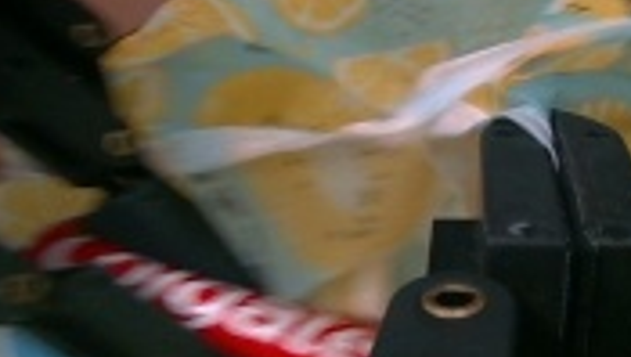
For this image, determine the depth of the tube seen at (279, 329).
A) 155 mm B) 562 mm C) 1070 mm D) 295 mm
A
What's the camera's distance to the surface at (88, 290)?
A) 155 mm B) 102 mm
A
Say whether the surface at (596, 351) sits closer to the lens than the surface at (63, 37) does.
A) Yes B) No
A
Need the closer of the surface at (99, 196) and the surface at (387, 355) to the camera.
A) the surface at (99, 196) B) the surface at (387, 355)
B
Which is more close to camera, the surface at (517, 221) or the surface at (66, 228)?
A) the surface at (517, 221) B) the surface at (66, 228)
A
How far is the surface at (66, 228) to the tube seen at (279, 329)?
A) 50 mm B) 92 mm C) 27 mm D) 169 mm
A
